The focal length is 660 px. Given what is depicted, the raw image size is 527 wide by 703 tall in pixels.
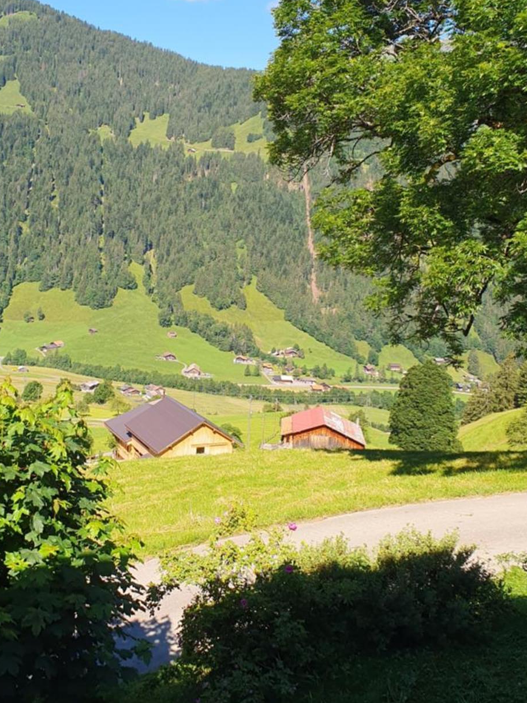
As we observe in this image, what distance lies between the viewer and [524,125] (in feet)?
38.1

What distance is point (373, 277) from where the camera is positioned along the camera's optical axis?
1487cm

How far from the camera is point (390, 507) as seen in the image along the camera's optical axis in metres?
14.2

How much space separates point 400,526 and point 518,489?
344 centimetres

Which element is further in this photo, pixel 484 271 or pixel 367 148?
pixel 367 148

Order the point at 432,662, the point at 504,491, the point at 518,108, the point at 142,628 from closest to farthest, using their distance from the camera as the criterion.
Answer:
1. the point at 432,662
2. the point at 142,628
3. the point at 518,108
4. the point at 504,491

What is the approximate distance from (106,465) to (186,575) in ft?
7.39

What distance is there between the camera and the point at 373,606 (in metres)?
7.58

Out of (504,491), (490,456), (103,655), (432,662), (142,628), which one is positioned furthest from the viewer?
(490,456)

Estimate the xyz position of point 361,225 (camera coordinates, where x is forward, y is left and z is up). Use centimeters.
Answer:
(1420, -209, 273)

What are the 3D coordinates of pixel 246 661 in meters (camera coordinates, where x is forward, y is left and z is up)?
(7.01, 0.19, -3.05)

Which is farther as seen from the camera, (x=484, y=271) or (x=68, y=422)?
(x=484, y=271)

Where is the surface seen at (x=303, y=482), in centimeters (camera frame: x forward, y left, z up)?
(1698, -95, -317)

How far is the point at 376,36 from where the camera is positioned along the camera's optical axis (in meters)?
14.3

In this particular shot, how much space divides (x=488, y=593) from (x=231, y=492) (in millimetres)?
9229

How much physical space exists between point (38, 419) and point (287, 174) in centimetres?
1193

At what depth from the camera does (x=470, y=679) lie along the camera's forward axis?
6.97 meters

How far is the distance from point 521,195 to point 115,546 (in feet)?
31.2

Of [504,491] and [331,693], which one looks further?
[504,491]

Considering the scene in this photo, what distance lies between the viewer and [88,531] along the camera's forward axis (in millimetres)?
5714

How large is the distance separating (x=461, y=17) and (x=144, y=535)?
11.7 metres

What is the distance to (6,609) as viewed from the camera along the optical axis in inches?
206

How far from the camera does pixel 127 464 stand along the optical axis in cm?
2543
